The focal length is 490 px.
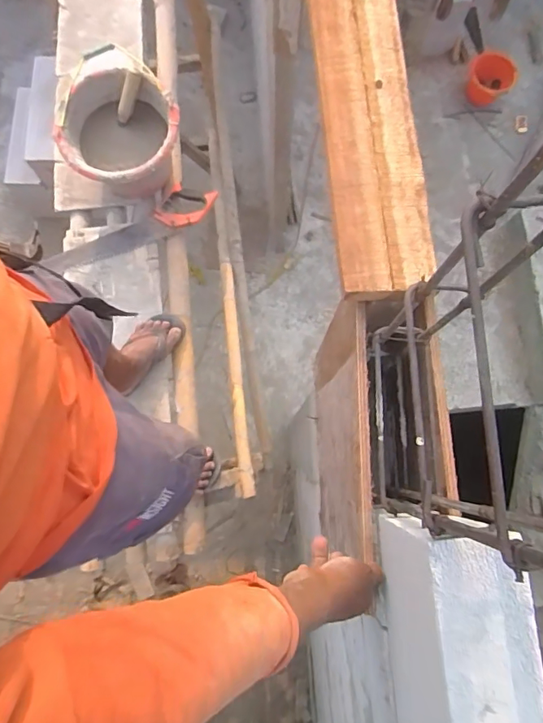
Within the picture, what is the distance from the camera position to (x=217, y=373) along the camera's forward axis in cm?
266.5

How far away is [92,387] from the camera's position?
461 mm

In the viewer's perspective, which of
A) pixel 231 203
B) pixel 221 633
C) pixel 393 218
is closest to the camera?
pixel 221 633

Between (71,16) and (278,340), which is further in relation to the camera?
(278,340)

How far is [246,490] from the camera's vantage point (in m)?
1.275

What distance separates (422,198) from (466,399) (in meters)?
2.411

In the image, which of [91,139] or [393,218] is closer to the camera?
[393,218]

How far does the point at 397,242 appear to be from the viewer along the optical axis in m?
0.579

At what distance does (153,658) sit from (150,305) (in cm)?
101.8

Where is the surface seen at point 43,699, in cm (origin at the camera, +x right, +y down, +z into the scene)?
(-10.8, 16.1, 23.3)

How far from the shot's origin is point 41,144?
2.348 m

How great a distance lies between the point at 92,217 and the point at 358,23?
89.9 centimetres

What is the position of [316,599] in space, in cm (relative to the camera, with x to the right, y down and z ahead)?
(4.2, 22.2, 45.8)

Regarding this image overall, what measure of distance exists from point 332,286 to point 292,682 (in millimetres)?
2048

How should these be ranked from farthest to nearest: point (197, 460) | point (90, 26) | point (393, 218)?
point (90, 26) → point (197, 460) → point (393, 218)

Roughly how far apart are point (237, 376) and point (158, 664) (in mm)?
1260

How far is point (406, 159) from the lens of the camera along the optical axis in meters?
0.601

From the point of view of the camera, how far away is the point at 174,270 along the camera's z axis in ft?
4.194

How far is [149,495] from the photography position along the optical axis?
23.70 inches

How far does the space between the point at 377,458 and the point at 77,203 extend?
1.131 metres

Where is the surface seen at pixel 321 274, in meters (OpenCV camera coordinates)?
(0.286, -0.500, 2.811)

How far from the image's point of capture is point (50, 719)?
8.97 inches

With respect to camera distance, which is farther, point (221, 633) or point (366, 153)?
point (366, 153)
